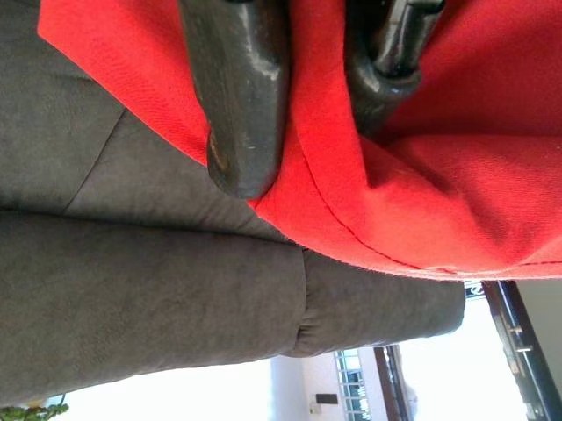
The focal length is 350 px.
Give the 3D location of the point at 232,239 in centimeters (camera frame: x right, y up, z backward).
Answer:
(-8.6, -5.0, -58.3)

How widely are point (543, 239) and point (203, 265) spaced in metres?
0.49

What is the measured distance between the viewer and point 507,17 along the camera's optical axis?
8.2 cm

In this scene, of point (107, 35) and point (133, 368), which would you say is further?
point (133, 368)

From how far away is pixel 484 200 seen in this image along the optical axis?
0.224 ft

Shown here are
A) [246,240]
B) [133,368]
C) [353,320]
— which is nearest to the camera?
[133,368]

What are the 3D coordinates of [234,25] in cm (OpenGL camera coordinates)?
(-0.7, 2.7, -5.0)

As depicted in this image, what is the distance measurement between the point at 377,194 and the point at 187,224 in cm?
50.9

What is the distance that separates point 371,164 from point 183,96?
0.166 ft

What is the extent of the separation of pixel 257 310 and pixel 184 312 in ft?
0.44

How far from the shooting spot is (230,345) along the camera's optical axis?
563 millimetres

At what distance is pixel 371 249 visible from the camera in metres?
0.07

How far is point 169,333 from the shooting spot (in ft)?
1.58

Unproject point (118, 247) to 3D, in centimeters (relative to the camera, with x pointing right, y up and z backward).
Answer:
(-21.7, -5.1, -45.5)

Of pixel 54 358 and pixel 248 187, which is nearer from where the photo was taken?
pixel 248 187

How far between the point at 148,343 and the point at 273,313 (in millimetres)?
218

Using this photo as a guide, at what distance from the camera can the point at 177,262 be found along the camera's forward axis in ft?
1.63

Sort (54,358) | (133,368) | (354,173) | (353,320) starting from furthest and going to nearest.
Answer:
(353,320) → (133,368) → (54,358) → (354,173)

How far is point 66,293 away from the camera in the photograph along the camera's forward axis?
0.40 m

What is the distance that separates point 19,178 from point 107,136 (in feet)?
0.36

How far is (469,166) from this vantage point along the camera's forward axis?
0.07 metres

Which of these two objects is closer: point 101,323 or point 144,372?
point 101,323

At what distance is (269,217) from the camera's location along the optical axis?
0.270 feet
